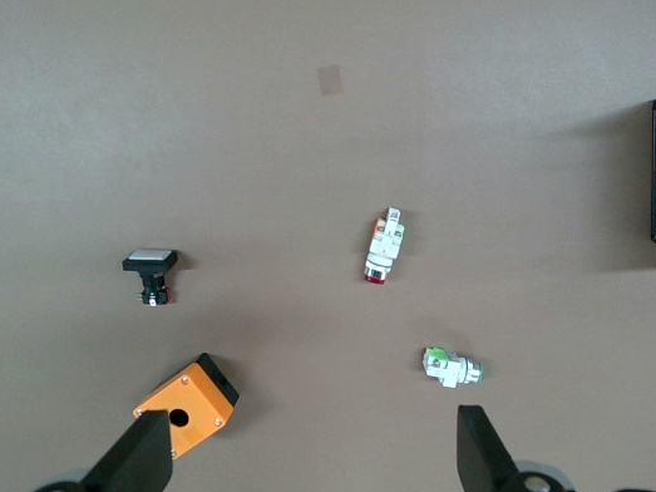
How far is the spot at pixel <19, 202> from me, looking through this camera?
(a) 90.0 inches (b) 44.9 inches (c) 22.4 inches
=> c
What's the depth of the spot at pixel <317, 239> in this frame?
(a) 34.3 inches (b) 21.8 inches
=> b
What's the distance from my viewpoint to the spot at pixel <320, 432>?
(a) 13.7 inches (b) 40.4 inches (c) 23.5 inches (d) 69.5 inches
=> c
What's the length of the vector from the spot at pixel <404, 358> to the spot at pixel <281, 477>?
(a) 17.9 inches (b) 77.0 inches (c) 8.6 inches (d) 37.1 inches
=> c
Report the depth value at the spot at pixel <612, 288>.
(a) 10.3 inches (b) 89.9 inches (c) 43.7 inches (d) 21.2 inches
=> d
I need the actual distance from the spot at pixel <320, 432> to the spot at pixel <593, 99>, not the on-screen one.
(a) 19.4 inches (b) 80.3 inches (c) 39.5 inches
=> a
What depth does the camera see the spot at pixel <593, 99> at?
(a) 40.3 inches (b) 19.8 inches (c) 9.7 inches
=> b
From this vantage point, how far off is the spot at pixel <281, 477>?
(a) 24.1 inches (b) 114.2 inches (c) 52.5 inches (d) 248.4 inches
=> a
